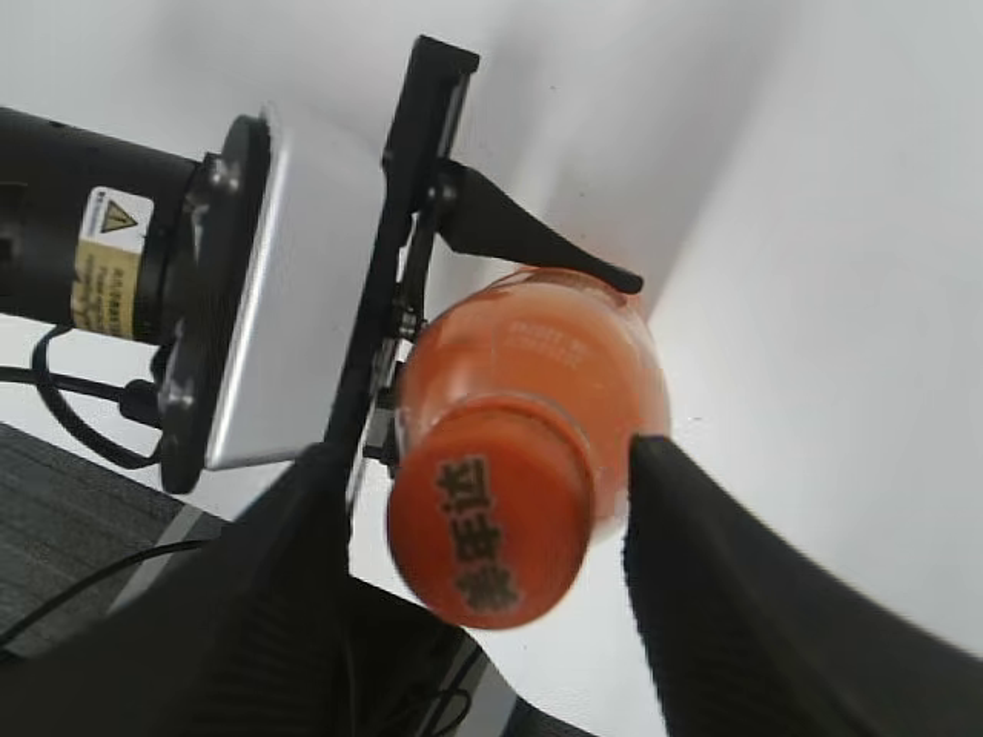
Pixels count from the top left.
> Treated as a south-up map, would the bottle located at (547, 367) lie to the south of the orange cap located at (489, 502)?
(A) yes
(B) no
(A) yes
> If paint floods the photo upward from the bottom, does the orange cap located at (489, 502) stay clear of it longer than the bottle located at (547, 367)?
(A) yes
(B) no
(B) no
